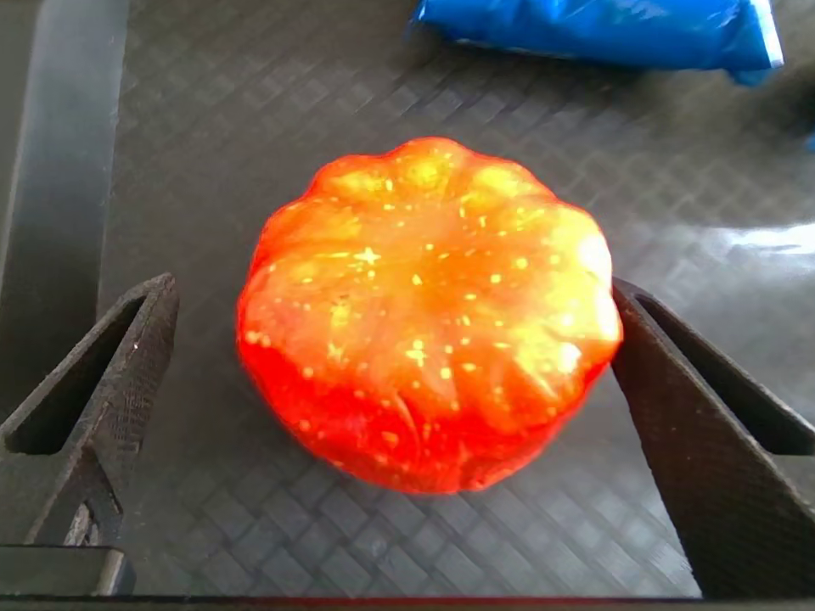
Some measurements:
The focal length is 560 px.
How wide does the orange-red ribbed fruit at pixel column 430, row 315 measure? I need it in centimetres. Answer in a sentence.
The breadth of the orange-red ribbed fruit at pixel column 430, row 315 is about 7.1 cm.
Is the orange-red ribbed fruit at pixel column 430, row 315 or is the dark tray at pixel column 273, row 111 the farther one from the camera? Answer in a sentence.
Of the orange-red ribbed fruit at pixel column 430, row 315 and the dark tray at pixel column 273, row 111, the more distant from the viewpoint is the dark tray.
